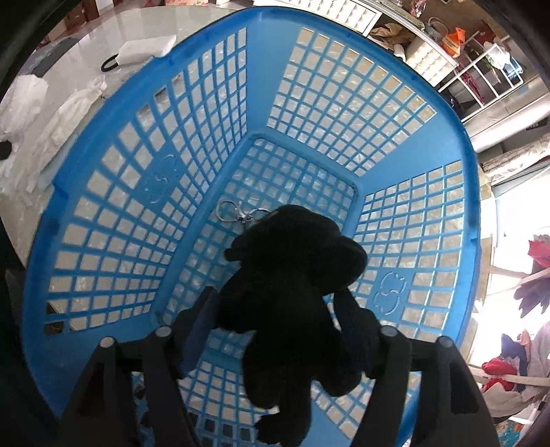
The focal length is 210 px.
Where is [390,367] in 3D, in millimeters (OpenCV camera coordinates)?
(37, 44, 51)

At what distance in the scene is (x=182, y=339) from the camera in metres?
0.066

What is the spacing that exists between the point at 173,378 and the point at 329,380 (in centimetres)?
7.3

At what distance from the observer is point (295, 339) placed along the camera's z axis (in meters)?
0.093

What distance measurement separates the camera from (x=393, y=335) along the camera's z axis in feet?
0.215

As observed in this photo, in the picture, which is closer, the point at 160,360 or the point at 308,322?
the point at 160,360

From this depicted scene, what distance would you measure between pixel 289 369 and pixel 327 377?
2.0cm

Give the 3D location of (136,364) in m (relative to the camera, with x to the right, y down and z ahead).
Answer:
(-0.053, 0.049, 0.055)

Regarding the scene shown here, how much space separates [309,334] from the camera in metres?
0.093

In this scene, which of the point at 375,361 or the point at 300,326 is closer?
the point at 375,361

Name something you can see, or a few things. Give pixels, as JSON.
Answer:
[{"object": "blue basket", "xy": [330, 103]}, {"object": "black plush toy", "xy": [292, 282]}]

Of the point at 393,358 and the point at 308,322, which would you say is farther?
the point at 308,322

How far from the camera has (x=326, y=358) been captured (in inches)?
3.46

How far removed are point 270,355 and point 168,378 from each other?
0.181ft

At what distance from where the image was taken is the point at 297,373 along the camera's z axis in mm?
85

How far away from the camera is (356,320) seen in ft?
0.270

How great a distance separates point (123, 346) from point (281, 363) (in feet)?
0.237

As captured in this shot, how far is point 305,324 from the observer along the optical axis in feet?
0.314
